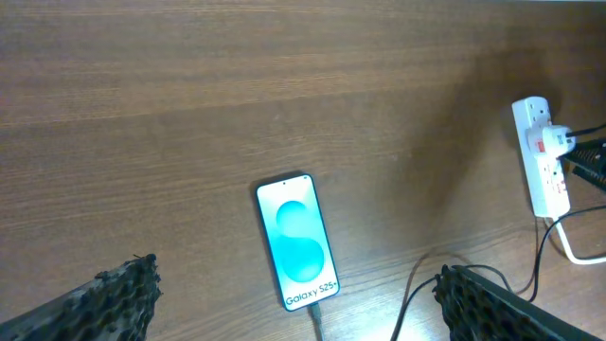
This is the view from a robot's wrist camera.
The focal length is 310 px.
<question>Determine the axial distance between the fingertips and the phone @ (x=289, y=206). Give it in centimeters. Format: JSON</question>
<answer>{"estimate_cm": 25.4}</answer>
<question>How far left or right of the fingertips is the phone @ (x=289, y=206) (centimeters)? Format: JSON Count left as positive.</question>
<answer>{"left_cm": 1.7}</answer>
